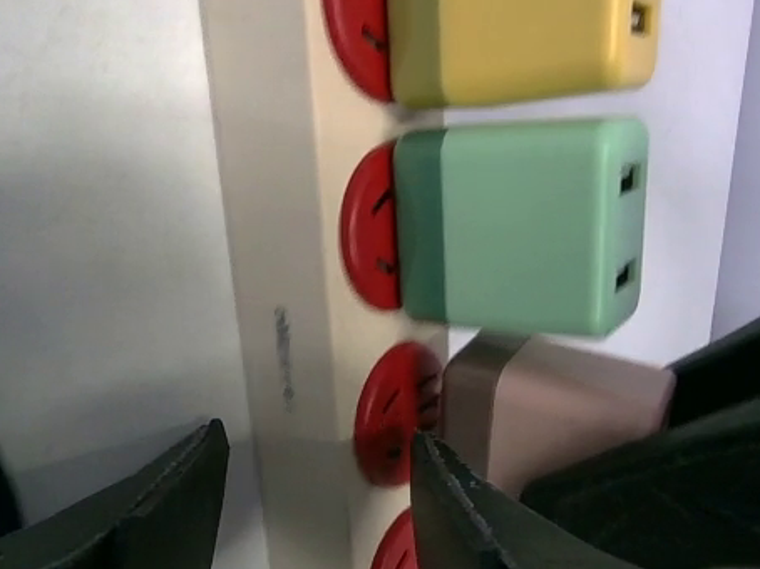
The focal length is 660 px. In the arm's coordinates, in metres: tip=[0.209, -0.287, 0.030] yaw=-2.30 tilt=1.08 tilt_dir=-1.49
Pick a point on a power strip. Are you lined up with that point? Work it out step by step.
Power strip: at (297, 126)
Going straight down, the gripper lands at: (314, 441)
Offset right in the picture ~ -0.013 m
Offset up in the picture ~ 0.066 m
Picture right, in the arm's axes = (cos(yaw), sin(yaw)) = (cos(-2.30), sin(-2.30)) = (-0.666, -0.746)
Picture up, in the arm's axes = (-sin(yaw), cos(yaw)) = (0.746, -0.666)
Move = offset right * picture right + offset up * picture up = -0.013 * (-0.666, -0.746) + 0.066 * (0.746, -0.666) = (0.058, -0.034) m
Target = tip + move = (0.209, -0.287) + (0.058, -0.034) = (0.267, -0.321) m
Distance to move = sqrt(0.058**2 + (-0.034)**2) = 0.067 m
Lined up (within 0.02 m)? 0.067 >= 0.02, so no
